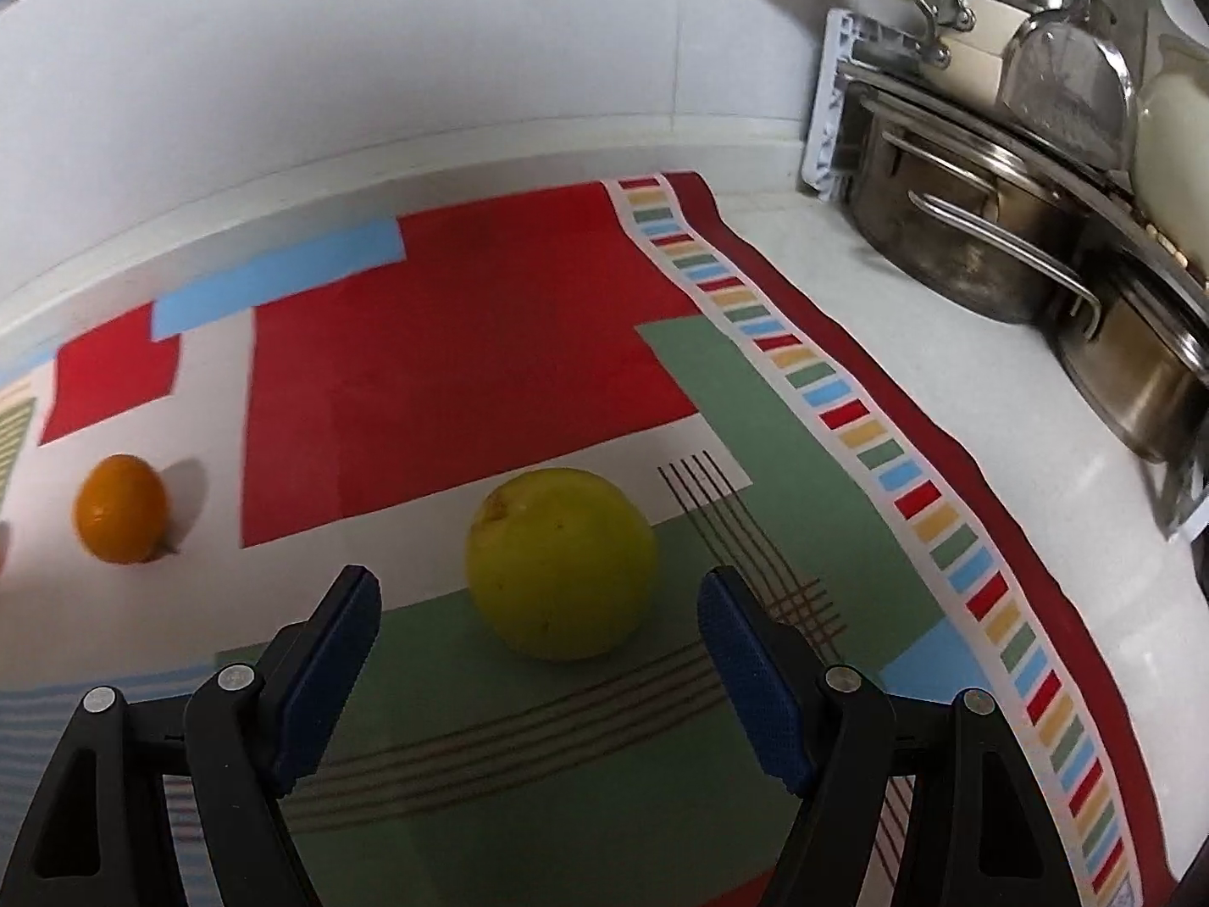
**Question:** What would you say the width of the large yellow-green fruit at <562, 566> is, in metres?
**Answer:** approximately 0.045 metres

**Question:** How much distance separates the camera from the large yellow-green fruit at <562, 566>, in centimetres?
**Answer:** approximately 10.8 centimetres

